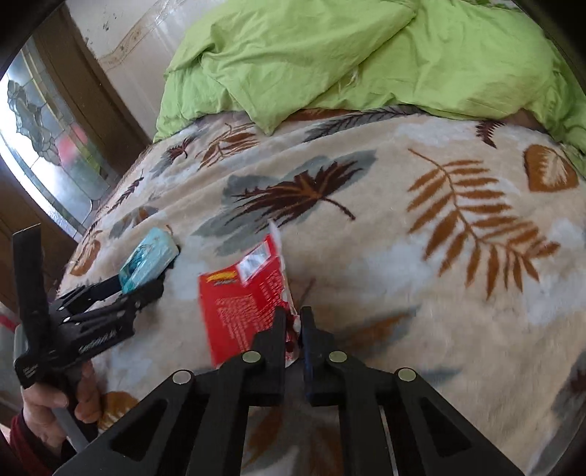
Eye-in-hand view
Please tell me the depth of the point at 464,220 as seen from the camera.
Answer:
About 13.0 cm.
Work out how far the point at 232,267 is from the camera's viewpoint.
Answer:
About 15.9 cm.
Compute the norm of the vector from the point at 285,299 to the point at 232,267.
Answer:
About 5.1 cm.
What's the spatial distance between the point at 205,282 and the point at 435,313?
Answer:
About 15.2 cm.
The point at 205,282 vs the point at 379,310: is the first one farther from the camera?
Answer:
Yep.
